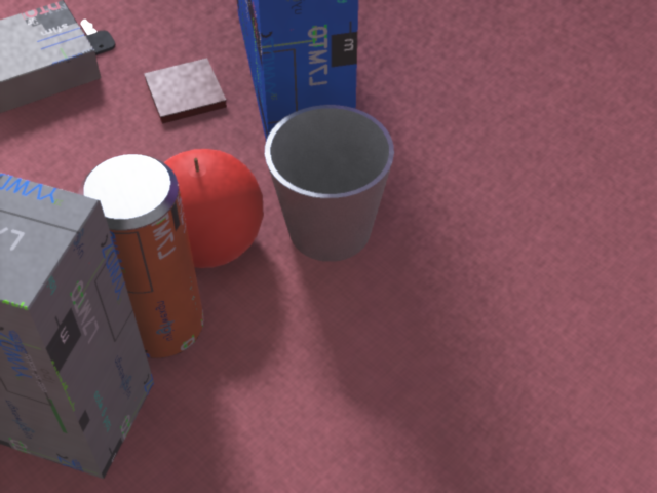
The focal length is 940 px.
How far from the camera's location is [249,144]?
70.4 cm

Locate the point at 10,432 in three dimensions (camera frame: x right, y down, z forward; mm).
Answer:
(-179, 105, 531)

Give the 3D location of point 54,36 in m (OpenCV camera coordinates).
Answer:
(-0.213, -0.164, 0.737)

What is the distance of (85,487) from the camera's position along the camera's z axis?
53.6 cm

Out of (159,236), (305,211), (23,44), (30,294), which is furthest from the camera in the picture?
(23,44)

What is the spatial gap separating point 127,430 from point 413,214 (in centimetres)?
24.5

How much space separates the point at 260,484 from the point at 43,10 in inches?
17.11

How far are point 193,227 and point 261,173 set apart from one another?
0.118 m

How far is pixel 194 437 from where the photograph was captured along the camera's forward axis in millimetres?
556

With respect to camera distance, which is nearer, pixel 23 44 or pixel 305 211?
pixel 305 211

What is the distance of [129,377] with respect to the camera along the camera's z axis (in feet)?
1.761

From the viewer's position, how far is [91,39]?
774 millimetres

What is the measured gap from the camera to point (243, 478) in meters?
0.539

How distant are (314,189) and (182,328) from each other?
14.8cm

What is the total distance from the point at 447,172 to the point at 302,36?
0.153m

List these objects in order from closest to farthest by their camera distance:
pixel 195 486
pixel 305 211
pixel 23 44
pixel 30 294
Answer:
pixel 30 294
pixel 195 486
pixel 305 211
pixel 23 44

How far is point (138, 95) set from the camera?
738mm

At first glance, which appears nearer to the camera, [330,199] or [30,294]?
[30,294]

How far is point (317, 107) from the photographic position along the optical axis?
615 mm

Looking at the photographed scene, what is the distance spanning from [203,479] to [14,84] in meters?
0.350

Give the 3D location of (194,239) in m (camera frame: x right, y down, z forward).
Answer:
(-0.083, -0.004, 0.585)

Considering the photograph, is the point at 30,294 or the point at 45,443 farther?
the point at 45,443

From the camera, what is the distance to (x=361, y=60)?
76.2 cm
